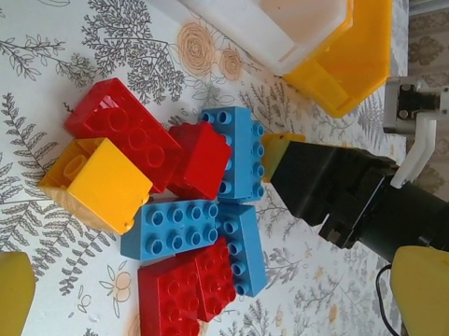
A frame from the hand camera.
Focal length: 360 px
Looking from the camera, where would a wedge on the yellow lego at pixel <92, 179> stop it from drifting sideways into the blue brick at pixel <167, 228>, left or right? right
An arrow drawn on the photo from the blue brick at pixel <167, 228> to the yellow lego at pixel <92, 179> points which way horizontally, right or left? left
